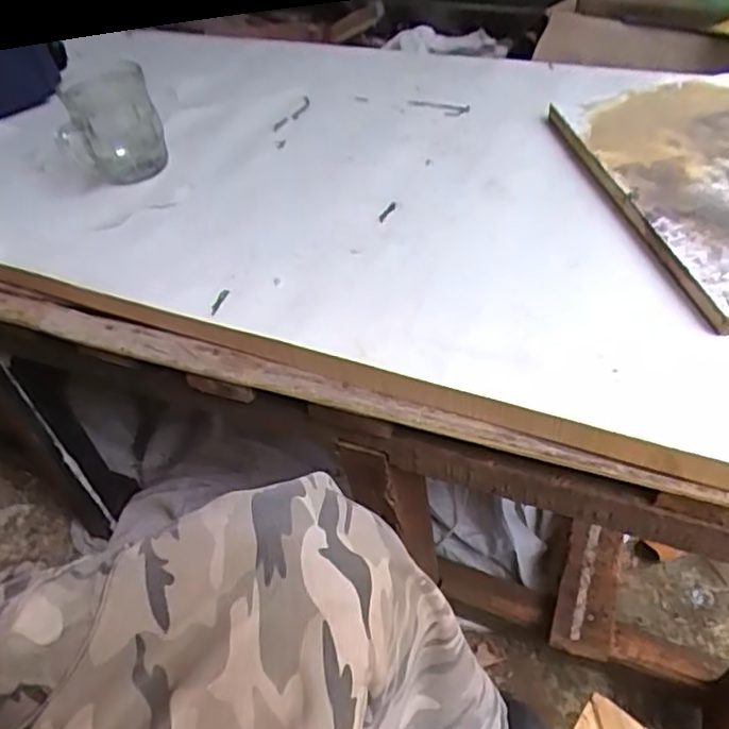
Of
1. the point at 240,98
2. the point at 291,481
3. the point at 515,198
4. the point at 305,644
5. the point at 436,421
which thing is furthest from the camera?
the point at 240,98

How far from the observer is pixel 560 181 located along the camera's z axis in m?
0.525

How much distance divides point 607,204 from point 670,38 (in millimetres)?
575

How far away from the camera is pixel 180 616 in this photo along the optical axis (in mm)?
264

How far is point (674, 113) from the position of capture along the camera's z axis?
0.565 meters

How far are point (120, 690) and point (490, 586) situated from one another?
52.3 centimetres

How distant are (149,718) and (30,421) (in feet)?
1.741

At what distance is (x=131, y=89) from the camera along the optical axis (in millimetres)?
563

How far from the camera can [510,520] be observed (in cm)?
76.7

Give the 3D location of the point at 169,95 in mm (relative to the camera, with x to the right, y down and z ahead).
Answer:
(-219, -303, 717)

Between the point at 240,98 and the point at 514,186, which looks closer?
the point at 514,186

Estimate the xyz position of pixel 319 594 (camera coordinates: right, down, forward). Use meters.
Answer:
(-0.019, 0.094, 0.262)

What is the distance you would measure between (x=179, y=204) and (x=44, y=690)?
0.420 m

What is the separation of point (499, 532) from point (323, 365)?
0.425 m

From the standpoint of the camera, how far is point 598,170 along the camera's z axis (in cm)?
52.8

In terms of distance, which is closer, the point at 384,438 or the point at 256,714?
the point at 256,714

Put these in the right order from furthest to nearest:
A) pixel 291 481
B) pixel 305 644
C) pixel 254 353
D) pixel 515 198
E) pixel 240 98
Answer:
pixel 240 98 → pixel 515 198 → pixel 254 353 → pixel 291 481 → pixel 305 644

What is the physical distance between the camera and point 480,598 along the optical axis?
710 millimetres

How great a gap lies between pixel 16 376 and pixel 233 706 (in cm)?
53.2

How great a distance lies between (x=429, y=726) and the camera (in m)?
0.405

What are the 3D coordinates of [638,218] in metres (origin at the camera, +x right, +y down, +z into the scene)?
(0.200, -0.107, 0.467)

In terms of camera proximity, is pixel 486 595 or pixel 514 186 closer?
pixel 514 186

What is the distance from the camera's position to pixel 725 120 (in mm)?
549
